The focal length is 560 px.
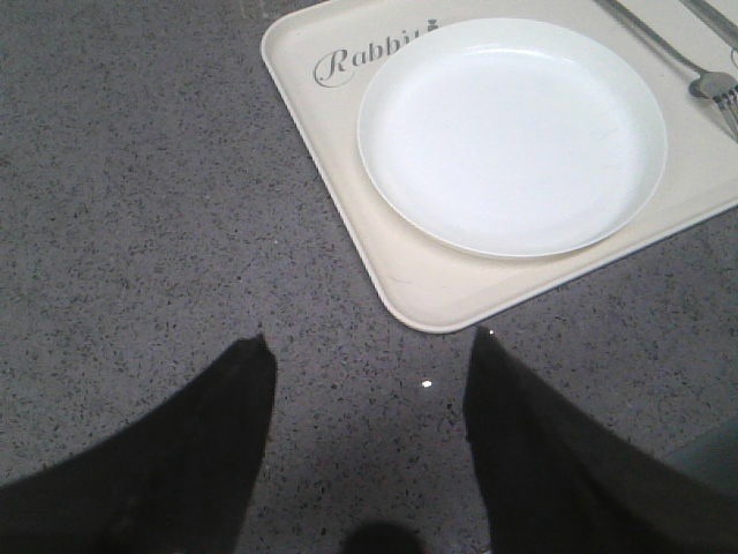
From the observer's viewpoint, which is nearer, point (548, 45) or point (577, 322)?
point (577, 322)

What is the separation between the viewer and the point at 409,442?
0.279 m

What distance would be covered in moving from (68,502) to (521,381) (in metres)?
0.069

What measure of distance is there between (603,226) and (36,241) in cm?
33.7

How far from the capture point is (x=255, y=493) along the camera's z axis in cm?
27.2

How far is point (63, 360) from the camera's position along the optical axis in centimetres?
30.9

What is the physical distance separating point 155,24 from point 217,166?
151 mm

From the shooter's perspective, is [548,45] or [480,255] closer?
[480,255]

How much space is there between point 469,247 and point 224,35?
255 millimetres

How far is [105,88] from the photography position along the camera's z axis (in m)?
0.406

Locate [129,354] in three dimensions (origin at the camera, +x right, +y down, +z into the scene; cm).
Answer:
(-13.0, 5.6, 30.9)

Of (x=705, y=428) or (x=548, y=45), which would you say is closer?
(x=705, y=428)

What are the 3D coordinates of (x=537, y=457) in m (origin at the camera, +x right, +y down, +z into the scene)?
(0.025, 0.031, 0.086)

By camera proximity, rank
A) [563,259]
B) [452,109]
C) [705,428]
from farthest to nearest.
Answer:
[452,109] > [563,259] > [705,428]

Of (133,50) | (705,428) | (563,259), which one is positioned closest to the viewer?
(705,428)

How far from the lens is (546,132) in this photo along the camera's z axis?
362mm

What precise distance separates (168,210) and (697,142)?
1.083 ft

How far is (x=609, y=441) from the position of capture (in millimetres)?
81

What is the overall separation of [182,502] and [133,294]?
272 millimetres

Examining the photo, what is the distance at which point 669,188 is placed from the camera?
33.8 centimetres

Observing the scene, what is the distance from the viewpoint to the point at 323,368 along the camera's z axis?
0.299 m

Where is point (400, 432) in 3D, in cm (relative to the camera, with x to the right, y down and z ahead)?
(1.5, 9.0, 28.1)

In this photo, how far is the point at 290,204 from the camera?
0.350 m
